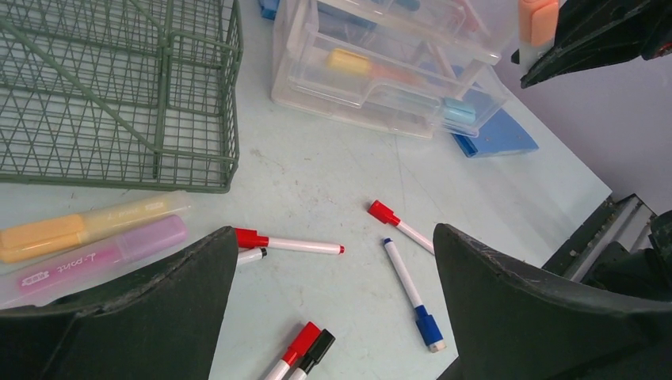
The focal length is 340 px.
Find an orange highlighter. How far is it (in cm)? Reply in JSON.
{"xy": [544, 25], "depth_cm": 22.1}
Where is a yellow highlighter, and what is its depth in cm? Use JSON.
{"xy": [33, 239], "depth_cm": 21.6}
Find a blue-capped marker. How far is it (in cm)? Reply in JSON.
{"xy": [425, 322], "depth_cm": 30.3}
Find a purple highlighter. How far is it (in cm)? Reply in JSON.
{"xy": [38, 284], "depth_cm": 20.6}
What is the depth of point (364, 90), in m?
0.341
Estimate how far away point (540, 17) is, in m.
0.212
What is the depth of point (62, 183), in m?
0.256
